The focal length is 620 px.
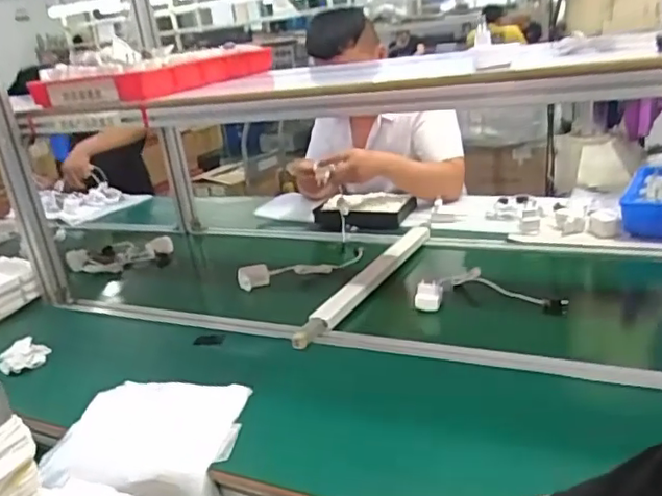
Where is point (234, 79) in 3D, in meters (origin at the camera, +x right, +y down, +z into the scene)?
(-0.178, -0.309, 1.143)

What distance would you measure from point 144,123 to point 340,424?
1.959 ft

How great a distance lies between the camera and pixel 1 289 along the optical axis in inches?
48.51

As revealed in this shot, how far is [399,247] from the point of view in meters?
1.26

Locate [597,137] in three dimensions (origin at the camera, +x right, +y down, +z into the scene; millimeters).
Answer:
(672, -279, 1565)

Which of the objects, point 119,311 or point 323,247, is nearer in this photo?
point 119,311

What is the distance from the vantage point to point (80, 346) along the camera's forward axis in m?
1.13

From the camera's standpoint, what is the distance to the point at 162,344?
1084 millimetres

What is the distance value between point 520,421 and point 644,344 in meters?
0.80

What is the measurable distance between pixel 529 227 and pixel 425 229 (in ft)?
0.70

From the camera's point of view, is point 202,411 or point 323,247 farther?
point 323,247

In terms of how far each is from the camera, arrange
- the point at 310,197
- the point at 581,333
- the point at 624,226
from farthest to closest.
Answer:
the point at 310,197 > the point at 581,333 > the point at 624,226

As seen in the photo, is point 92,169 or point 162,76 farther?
point 92,169

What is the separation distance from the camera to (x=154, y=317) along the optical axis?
116.9cm

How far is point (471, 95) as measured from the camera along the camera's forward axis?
0.76 meters

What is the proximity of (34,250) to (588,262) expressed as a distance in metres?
1.09

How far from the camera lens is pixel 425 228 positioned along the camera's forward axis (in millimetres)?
1311

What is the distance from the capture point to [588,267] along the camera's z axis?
3.767ft

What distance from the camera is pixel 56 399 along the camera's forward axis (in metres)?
1.02

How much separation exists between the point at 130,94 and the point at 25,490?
0.75 meters

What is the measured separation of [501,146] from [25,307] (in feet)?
6.72

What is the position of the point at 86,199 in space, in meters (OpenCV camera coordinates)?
(-0.793, -0.157, 2.015)

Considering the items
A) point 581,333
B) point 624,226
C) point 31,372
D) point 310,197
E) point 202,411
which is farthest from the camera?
point 310,197
